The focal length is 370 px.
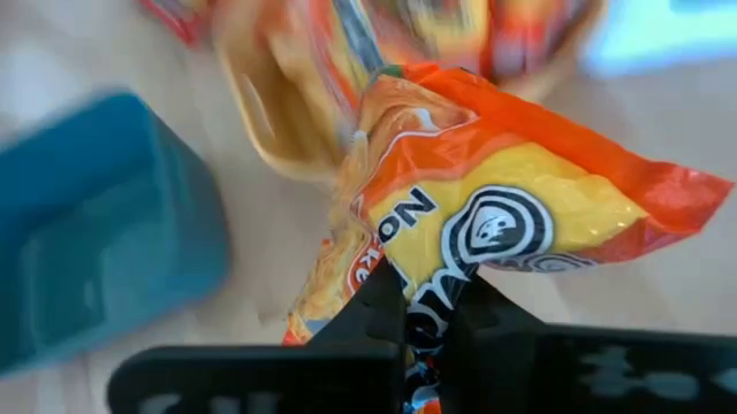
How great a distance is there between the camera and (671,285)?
0.702 ft

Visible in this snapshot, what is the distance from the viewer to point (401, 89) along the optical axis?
0.112 m

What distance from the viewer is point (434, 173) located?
0.087 meters

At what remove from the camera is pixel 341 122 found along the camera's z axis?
229mm

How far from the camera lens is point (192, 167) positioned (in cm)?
26.7

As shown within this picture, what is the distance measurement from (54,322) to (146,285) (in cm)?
8.5

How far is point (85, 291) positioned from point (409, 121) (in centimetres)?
31.9

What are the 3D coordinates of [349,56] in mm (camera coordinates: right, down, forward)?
(-9, -81, 201)

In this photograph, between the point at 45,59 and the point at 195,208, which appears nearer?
the point at 195,208

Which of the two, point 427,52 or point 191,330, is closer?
point 427,52

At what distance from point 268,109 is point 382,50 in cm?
9.1

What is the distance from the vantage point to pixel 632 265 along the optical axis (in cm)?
22.1

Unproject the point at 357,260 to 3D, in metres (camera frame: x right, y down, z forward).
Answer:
(-0.003, 0.016, 0.111)

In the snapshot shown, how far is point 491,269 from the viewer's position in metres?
0.239

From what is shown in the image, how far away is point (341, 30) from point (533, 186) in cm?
15.9

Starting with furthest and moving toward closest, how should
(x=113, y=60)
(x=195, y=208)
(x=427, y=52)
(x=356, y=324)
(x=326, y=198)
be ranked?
(x=113, y=60)
(x=326, y=198)
(x=195, y=208)
(x=427, y=52)
(x=356, y=324)

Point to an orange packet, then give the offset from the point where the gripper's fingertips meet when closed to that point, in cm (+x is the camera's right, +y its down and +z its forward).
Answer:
(508,219), offset (1.8, -1.6, -3.2)

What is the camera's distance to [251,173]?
29.8 cm
